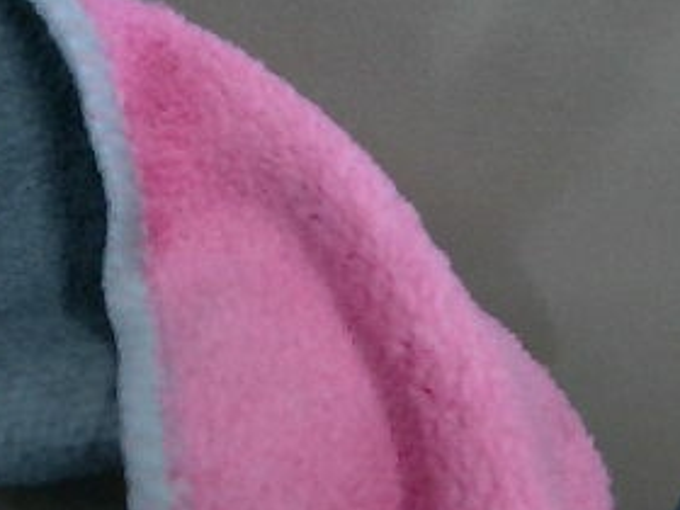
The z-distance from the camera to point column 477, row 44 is 192 millimeters.
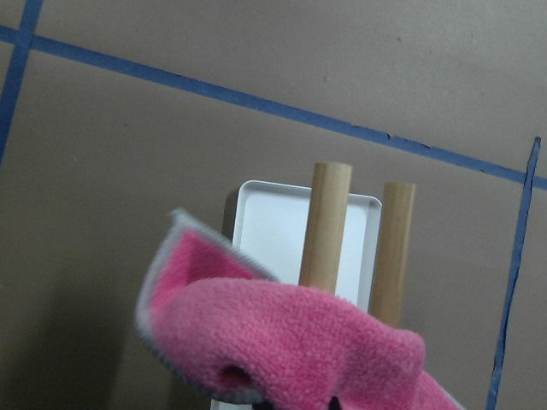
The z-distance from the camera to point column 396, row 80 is 317 millimeters.
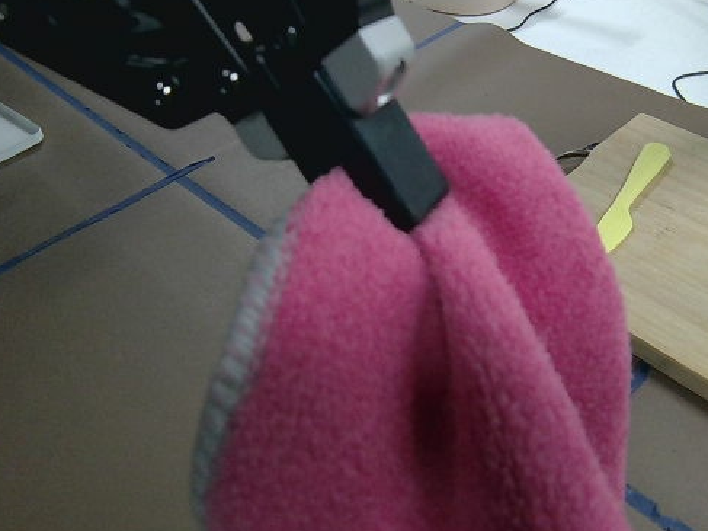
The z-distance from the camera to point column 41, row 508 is 385 millimeters.
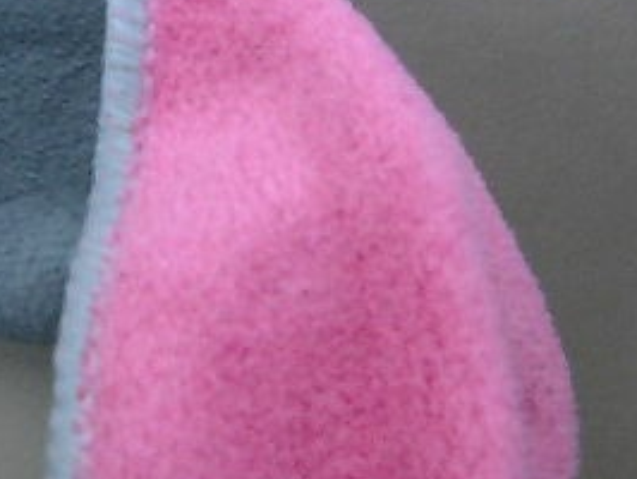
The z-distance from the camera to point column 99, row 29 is 188 millimeters.
